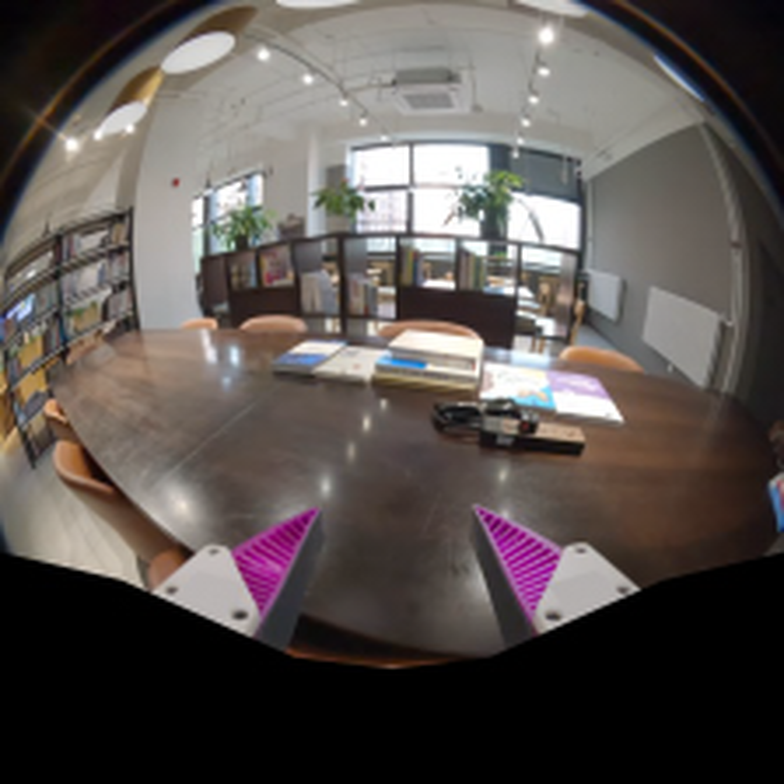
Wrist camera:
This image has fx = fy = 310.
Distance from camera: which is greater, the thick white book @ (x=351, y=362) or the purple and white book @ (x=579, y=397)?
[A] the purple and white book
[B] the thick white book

B

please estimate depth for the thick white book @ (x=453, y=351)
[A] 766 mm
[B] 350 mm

A

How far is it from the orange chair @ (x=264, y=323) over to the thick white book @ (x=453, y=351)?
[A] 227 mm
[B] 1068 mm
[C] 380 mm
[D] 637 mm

B

